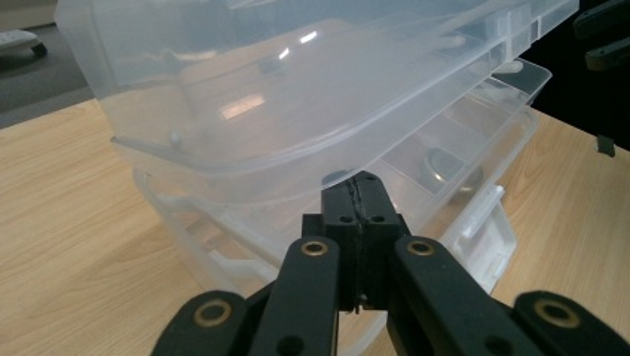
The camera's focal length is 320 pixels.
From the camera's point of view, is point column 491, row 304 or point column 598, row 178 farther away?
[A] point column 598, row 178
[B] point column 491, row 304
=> [A]
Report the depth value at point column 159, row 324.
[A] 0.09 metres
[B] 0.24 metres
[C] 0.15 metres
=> [B]
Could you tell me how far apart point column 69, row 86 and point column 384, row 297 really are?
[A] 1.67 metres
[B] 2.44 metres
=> [A]
